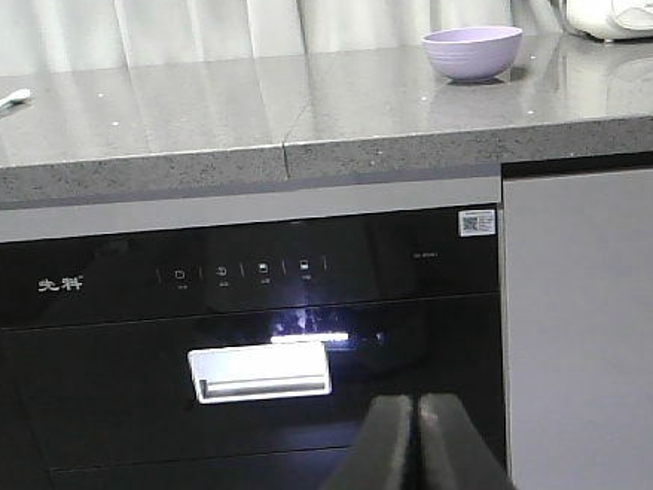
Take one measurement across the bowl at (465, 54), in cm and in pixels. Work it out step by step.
Physical size ≈ 11.3 cm
Endpoints: (429, 56), (517, 52)
Size in the image = √((517 - 429)² + (56 - 52)²) = 88 px
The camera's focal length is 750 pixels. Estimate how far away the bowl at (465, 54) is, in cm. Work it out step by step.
Depth = focal length · physical size / size in the image = 750 · 11.3 / 88 = 96.3 cm
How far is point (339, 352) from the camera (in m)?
0.90
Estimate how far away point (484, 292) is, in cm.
87.1
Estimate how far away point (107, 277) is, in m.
0.86
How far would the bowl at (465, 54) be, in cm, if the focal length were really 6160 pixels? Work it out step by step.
Depth = focal length · physical size / size in the image = 6160 · 11.3 / 88 = 791.0 cm
